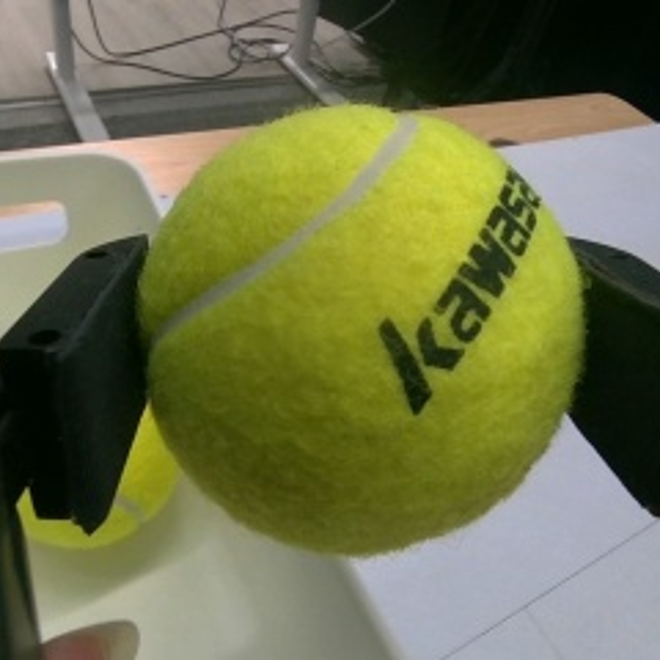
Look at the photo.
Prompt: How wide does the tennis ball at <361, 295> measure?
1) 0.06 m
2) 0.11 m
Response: 1

